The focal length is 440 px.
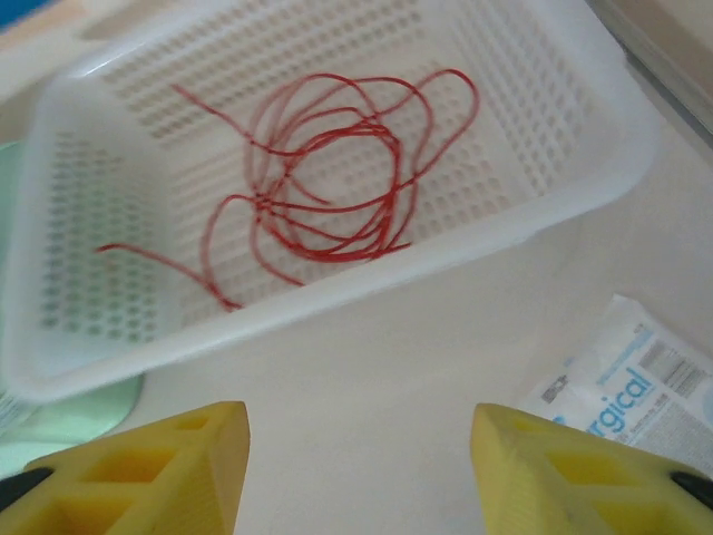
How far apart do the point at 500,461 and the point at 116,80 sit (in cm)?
38.9

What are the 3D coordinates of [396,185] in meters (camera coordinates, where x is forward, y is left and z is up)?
(0.307, -0.029, 0.057)

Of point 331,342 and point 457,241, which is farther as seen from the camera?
point 331,342

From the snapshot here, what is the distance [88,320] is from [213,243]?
107mm

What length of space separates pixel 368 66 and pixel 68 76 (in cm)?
23.5

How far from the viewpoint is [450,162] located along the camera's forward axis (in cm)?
31.5

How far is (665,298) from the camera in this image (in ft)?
0.81

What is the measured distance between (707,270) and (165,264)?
36.5 centimetres

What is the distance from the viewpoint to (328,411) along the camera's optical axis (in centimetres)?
28.0

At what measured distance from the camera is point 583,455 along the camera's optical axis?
0.234 ft

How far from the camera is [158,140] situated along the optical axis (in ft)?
1.26

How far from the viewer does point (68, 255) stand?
28.6 centimetres

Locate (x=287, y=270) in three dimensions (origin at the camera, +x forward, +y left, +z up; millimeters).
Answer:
(322, 49, -2)

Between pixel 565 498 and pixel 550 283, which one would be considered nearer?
pixel 565 498

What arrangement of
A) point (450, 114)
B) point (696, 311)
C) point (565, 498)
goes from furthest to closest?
point (450, 114), point (696, 311), point (565, 498)

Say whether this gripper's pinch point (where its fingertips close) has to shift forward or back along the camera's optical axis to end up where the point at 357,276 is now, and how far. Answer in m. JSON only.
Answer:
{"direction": "forward", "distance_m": 0.100}

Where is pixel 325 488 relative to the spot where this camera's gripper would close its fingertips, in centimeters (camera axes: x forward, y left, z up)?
(16.8, 1.8, -9.9)

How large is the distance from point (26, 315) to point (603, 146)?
0.32 metres

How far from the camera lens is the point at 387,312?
0.29m

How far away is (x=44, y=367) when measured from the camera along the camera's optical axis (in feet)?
0.78

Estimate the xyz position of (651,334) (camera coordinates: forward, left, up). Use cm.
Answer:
(23.6, -16.1, -3.7)

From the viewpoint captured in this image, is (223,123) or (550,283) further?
(223,123)

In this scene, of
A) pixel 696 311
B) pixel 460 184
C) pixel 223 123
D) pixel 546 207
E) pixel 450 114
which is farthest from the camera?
pixel 223 123

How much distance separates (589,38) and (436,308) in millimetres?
167

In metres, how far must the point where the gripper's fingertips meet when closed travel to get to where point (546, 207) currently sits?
0.13

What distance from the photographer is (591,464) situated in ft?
0.23

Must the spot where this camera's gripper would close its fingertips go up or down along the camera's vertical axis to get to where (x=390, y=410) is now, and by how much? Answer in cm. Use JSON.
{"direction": "down", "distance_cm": 5.4}
